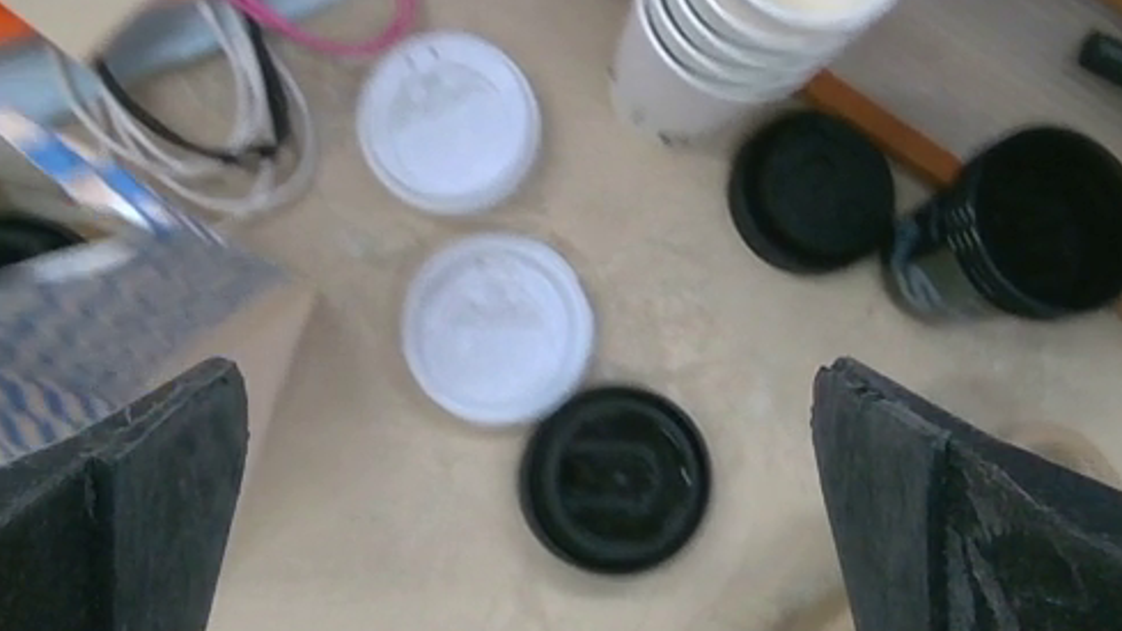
If the black-lidded cup were picked up and set down at the round white plastic lid located at [496, 324], it would have traveled across the image to the left.
The black lid located at [618, 462] sits, compared with the black-lidded cup, to the left in the photo.
Sliding the black lid located at [618, 462] over to the round white plastic lid located at [496, 324] would move it in the image in this vertical direction: up.
Sliding the black-lidded cup over to the black lid located at [618, 462] would move it in the image in this vertical direction: down.
